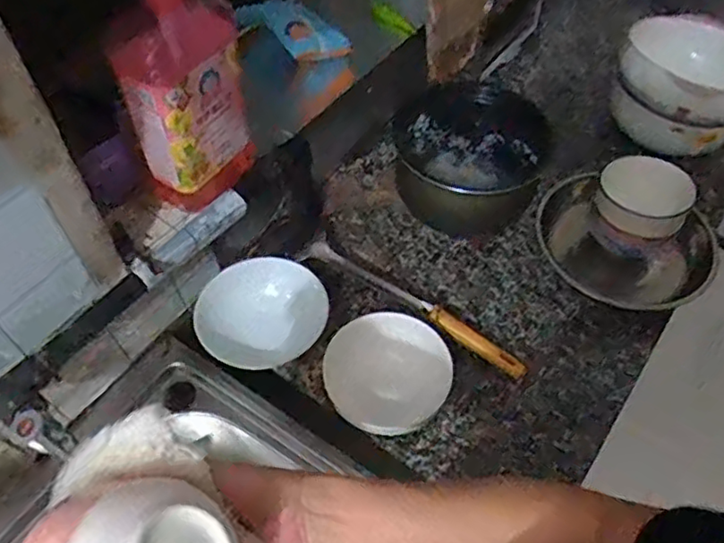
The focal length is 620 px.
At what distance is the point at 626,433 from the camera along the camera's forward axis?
3.333 ft

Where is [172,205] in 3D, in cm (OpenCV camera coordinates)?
(-21.3, -7.4, 70.4)

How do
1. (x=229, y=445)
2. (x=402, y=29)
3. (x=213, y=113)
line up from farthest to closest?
(x=402, y=29) → (x=229, y=445) → (x=213, y=113)

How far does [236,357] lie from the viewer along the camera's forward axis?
0.709m

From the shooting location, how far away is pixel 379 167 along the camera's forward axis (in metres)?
0.934

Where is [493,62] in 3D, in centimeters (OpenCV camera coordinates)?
(21.1, -33.5, 100.6)

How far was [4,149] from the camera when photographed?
47.2cm

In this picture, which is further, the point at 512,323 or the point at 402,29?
the point at 402,29

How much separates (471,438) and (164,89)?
0.468 metres

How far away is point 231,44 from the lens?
60.8cm

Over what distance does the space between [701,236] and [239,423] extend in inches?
24.83

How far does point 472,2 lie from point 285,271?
48.9 cm

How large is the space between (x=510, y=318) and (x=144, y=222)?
445mm

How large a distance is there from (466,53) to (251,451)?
66.8 centimetres

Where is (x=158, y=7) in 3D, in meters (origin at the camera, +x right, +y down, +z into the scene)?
(-0.181, -0.235, 0.566)

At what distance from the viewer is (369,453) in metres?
0.673

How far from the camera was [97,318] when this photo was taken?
0.636 meters

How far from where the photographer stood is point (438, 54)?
89.8cm

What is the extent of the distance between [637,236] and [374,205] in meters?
0.353

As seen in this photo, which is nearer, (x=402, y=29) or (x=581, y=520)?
(x=581, y=520)

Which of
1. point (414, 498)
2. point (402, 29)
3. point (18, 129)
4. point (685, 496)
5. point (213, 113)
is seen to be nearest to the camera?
point (414, 498)

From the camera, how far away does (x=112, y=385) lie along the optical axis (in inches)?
28.00

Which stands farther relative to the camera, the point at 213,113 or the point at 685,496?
the point at 685,496
